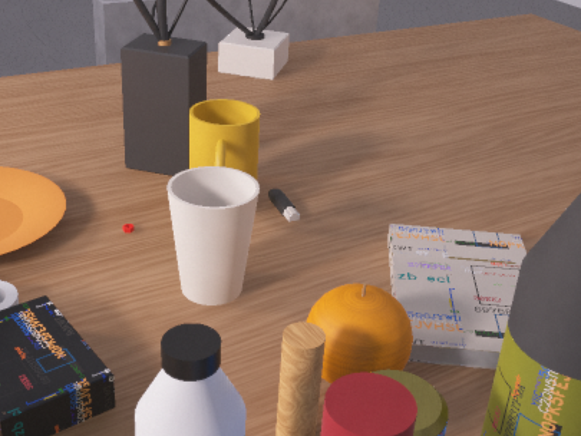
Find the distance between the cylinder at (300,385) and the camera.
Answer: Approx. 523 mm.
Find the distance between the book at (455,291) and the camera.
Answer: Approx. 696 mm.
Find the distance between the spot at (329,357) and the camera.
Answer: Approx. 570 mm.
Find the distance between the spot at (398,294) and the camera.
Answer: Approx. 687 mm.
